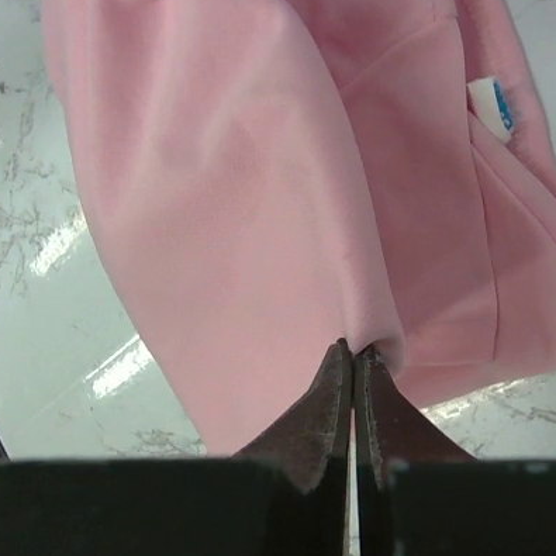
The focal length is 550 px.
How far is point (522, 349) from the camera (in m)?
0.208
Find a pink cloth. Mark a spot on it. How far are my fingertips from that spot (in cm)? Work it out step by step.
Where the fingertips would meet: pixel (355, 361), depth ~ 14.9 cm
Pink cloth: pixel (259, 237), depth ~ 19.1 cm
Ahead = object depth - fingertip depth = 19.1 - 14.9 = 4.2 cm
Right of the fingertips ~ -3.4 cm
Down from the fingertips ~ -3.7 cm
Distance = sqrt(ahead**2 + right**2 + down**2) = sqrt(4.2**2 + (-3.4)**2 + (-3.7)**2) = 6.5 cm
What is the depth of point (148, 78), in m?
0.202
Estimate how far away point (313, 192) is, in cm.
15.7
